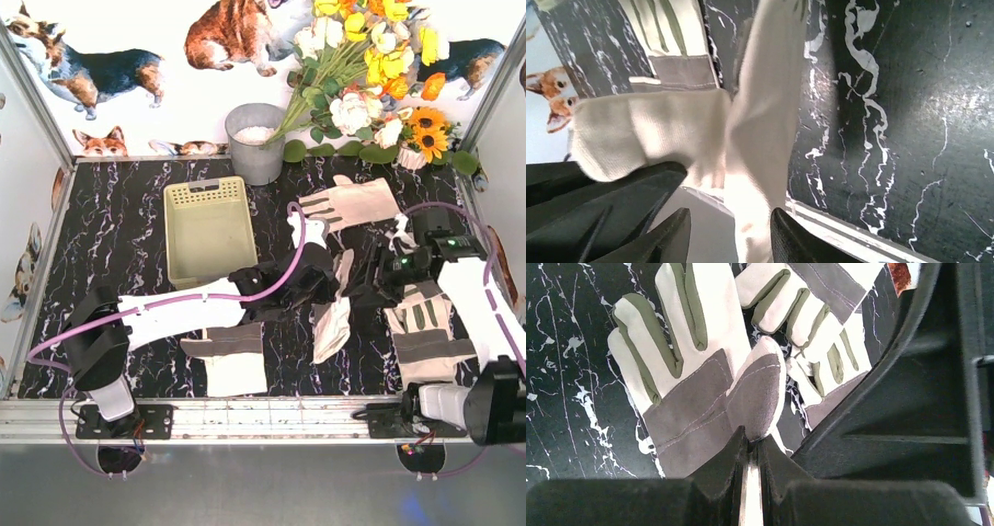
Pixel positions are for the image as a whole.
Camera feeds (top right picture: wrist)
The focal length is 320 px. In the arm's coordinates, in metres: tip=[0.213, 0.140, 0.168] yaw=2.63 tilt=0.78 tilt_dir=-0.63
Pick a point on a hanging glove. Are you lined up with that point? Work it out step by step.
Hanging glove: at (755, 160)
Spot straight below the gripper: (752, 196)
Offset right in the image: about -0.005 m
Offset up in the image: about 0.017 m
Image right, in the arm's axes = (cos(yaw), sin(yaw)) = (cos(2.63), sin(2.63)) = (-0.872, 0.490)
Image up, in the arm's axes = (-sin(yaw), cos(yaw)) = (-0.490, -0.872)
Move = offset right * image right + offset up * image up = -0.005 * (-0.872, 0.490) + 0.017 * (-0.490, -0.872) = (-0.004, -0.017) m
Goal = tip + move = (0.213, 0.140) + (-0.004, -0.017) = (0.209, 0.123) m
Length of the move = sqrt((-0.004)^2 + (-0.017)^2) = 0.017 m
Lined up (within 0.02 m)? 0.017 < 0.02, so yes
